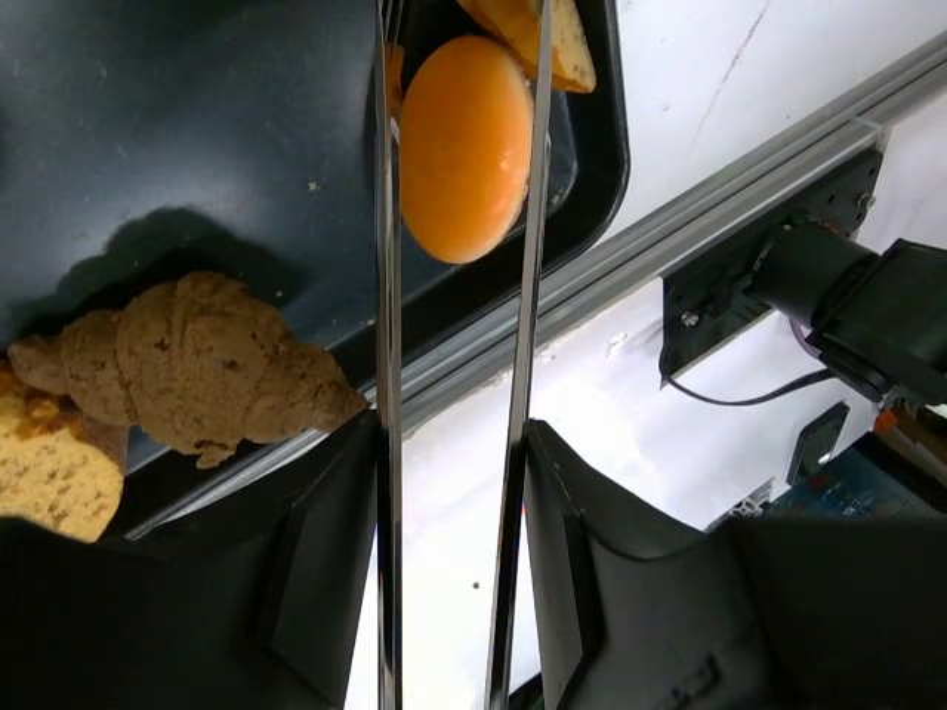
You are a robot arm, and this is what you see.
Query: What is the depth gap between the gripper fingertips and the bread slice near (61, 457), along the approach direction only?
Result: 1.0 in
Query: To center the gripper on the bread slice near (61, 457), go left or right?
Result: left
